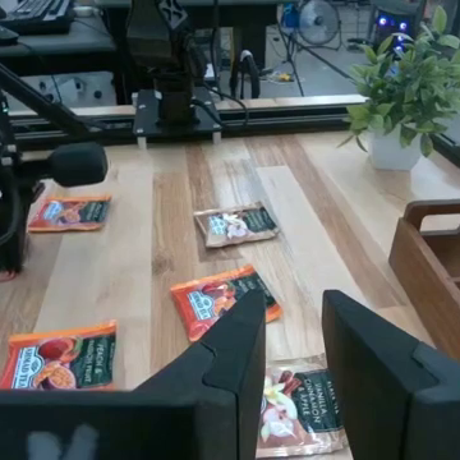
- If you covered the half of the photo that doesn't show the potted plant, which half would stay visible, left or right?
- Right.
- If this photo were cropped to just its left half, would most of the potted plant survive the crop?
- No.
